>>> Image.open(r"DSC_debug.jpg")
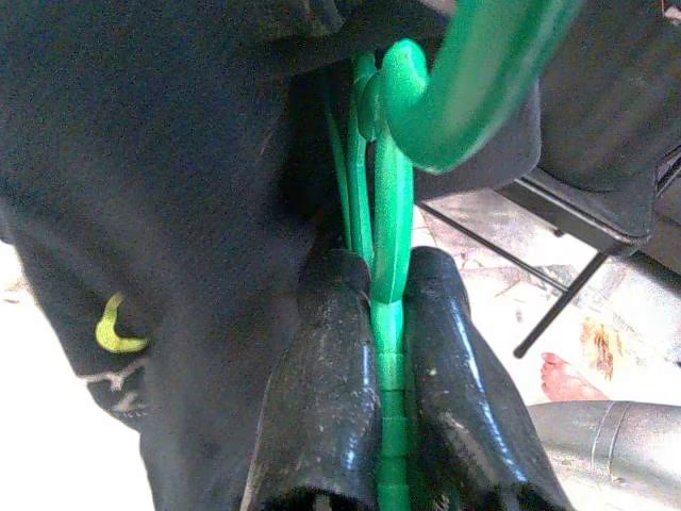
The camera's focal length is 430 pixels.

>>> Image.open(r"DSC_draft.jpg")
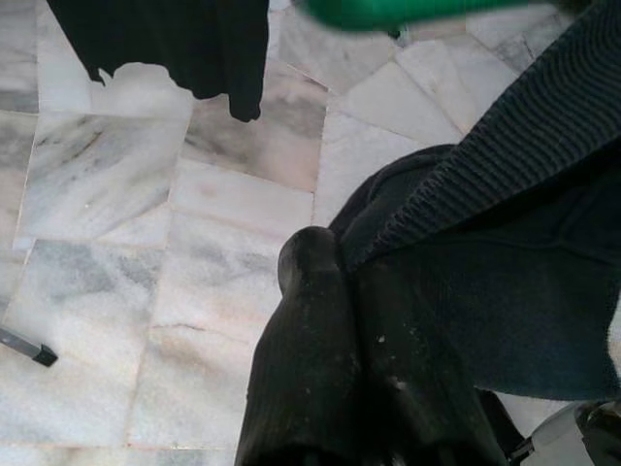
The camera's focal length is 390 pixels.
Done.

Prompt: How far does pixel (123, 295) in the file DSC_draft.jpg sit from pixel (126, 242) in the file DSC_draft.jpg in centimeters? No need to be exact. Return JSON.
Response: {"value_cm": 11}

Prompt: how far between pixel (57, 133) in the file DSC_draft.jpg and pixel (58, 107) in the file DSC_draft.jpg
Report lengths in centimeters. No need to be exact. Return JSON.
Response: {"value_cm": 7}

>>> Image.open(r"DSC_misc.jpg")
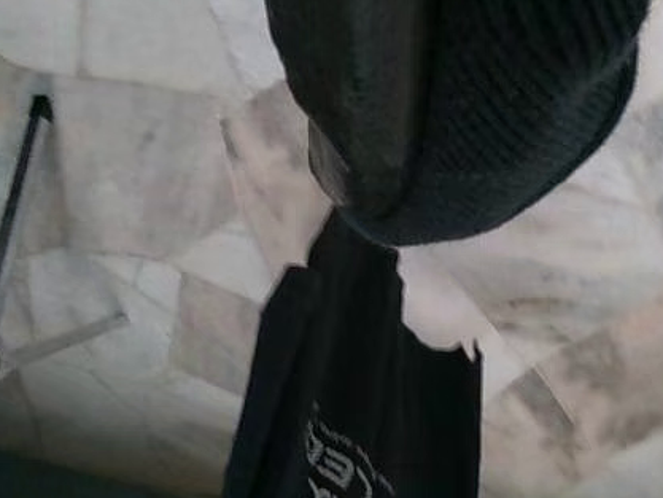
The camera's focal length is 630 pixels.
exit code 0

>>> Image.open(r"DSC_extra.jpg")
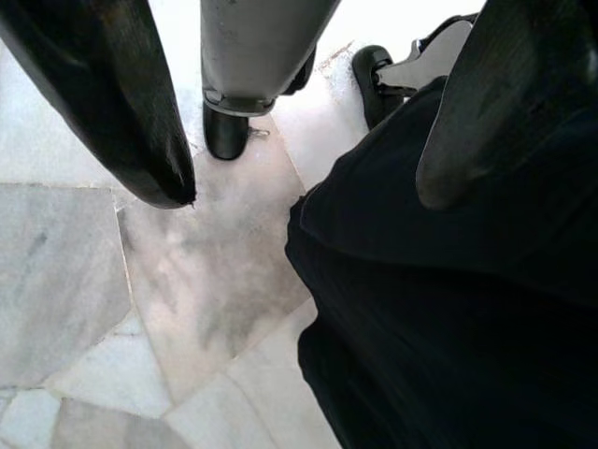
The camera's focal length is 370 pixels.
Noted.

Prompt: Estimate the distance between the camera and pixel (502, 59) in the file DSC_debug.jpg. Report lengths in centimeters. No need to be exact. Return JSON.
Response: {"value_cm": 6}

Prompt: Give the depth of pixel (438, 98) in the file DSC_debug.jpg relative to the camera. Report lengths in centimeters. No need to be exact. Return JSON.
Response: {"value_cm": 7}

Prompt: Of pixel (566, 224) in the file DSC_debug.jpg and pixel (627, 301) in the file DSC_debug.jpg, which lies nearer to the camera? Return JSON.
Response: {"value": "pixel (566, 224) in the file DSC_debug.jpg"}

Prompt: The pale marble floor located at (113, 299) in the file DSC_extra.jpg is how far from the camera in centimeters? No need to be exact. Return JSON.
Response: {"value_cm": 59}

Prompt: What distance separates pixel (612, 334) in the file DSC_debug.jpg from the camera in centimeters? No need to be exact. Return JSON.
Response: {"value_cm": 102}

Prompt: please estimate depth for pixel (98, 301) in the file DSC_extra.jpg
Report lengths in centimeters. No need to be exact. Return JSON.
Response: {"value_cm": 59}

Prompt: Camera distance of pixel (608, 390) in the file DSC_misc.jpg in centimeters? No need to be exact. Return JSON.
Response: {"value_cm": 109}

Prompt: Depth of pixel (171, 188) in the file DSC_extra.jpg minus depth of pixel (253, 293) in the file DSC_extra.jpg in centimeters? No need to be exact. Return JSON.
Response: {"value_cm": -55}

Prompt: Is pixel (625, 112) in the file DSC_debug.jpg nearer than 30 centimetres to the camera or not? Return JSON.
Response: {"value": false}

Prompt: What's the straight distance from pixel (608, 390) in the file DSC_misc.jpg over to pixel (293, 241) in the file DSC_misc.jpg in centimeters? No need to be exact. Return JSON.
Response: {"value_cm": 62}

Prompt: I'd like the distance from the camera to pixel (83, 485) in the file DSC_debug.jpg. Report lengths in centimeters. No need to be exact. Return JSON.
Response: {"value_cm": 68}

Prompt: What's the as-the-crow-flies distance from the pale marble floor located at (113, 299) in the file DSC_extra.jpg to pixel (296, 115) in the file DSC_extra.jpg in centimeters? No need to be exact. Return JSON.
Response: {"value_cm": 42}

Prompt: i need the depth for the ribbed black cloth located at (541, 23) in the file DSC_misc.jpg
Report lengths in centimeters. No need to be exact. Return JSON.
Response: {"value_cm": 8}

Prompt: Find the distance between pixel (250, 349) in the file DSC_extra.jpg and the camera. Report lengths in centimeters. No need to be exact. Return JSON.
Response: {"value_cm": 64}

